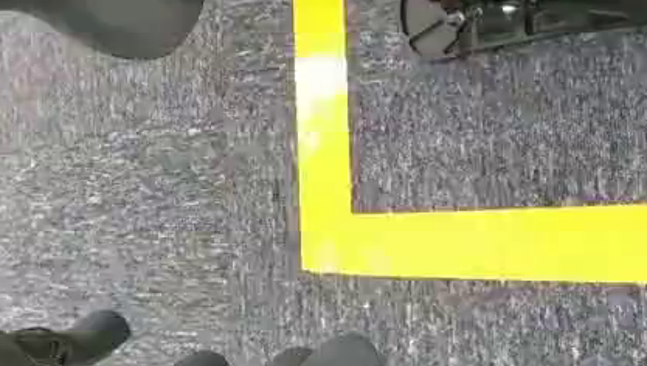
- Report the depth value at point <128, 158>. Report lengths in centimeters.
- Roughly 84.3 centimeters from the viewpoint.
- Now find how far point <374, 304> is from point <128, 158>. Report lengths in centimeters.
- Around 38.1 centimeters.
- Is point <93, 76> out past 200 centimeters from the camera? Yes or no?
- no
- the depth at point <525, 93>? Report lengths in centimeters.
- Approximately 59.8 centimeters.
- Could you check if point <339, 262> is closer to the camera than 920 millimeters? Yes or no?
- yes
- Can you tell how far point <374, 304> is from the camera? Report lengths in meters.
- Around 0.659 meters.
